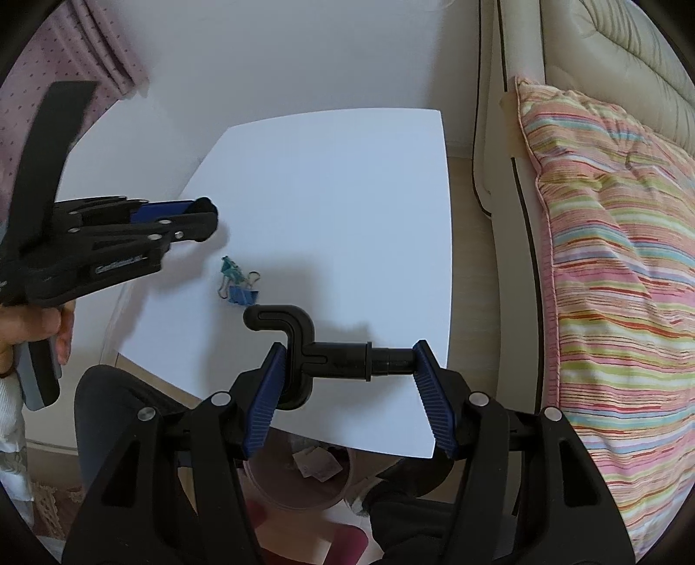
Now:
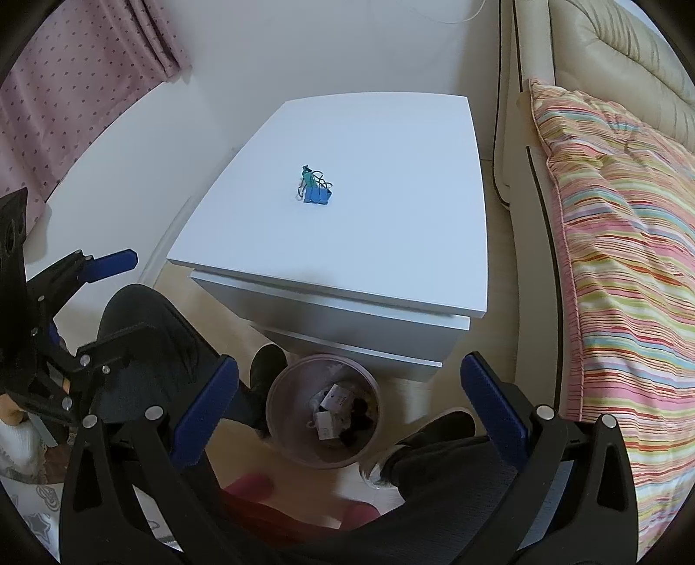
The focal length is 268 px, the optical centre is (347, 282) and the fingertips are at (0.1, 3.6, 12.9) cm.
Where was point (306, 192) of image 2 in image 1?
[229, 293]
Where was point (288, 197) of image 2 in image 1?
[210, 299]
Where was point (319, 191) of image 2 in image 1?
[242, 293]
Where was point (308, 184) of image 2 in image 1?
[230, 282]
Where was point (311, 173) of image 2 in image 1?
[232, 268]
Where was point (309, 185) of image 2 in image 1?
[231, 284]
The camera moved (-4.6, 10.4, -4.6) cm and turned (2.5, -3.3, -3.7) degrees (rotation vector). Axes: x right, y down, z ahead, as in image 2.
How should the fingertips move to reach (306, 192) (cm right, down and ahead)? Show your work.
Same point in image 1: (229, 293)
Lens distortion: small
Corrected for the turn = (229, 293) rotated by (-2.5, 3.3, 3.7) degrees = (246, 297)
Disparity in y = 297 - 192 = 105 px
Pixels from centre = 297 - 282 = 15 px
Depth = (focal length · move down - pixels from centre · move ahead) / disparity = (268 · 10.4 - 15 · (-4.6)) / 105 = (2787.2 - (-69)) / 105 = 2856.2 / 105 = 27.2 cm
Right of the camera ≈ -4.3 cm
Down from the camera ≈ -9.5 cm
From the fingertips = (right, down, depth) - fingertips = (-4.3, -9.5, 27.2) - (0.1, 3.6, 12.9) = (-4.4, -13.1, 14.3) cm
Between the fingers? no
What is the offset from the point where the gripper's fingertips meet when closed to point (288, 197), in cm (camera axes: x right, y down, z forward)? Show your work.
Same point in image 1: (210, 299)
Lens distortion: small
Corrected for the turn = (210, 299) rotated by (-2.5, 3.3, 3.7) degrees = (227, 302)
Disparity in y = 302 - 197 = 105 px
Pixels from centre = 302 - 282 = 20 px
Depth = (focal length · move down - pixels from centre · move ahead) / disparity = (268 · 10.4 - 20 · (-4.6)) / 105 = (2787.2 - (-92)) / 105 = 2879.2 / 105 = 27.4 cm
Right of the camera ≈ -6.4 cm
Down from the camera ≈ -9.1 cm
From the fingertips = (right, down, depth) - fingertips = (-6.4, -9.1, 27.4) - (0.1, 3.6, 12.9) = (-6.5, -12.7, 14.5) cm
Between the fingers? no
